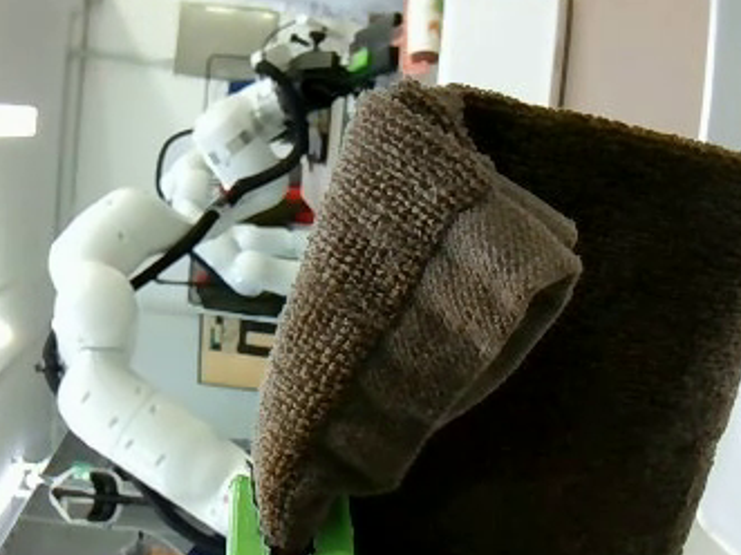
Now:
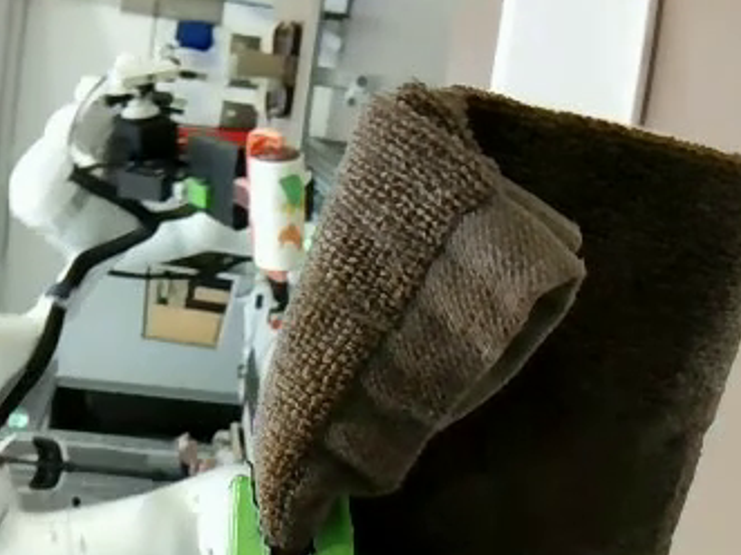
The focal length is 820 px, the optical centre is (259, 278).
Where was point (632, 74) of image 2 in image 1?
[547, 82]
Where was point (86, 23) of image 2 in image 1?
[141, 86]
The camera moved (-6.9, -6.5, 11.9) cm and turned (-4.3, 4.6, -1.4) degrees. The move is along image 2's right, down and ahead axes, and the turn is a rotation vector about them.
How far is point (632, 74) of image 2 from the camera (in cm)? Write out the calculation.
In image 1: (547, 82)
Lens distortion: too large to triangulate
Depth by eye ≈ 52.5 cm
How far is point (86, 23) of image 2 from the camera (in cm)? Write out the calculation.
In image 1: (141, 86)
Lens distortion: too large to triangulate
Depth by eye ≈ 557.7 cm
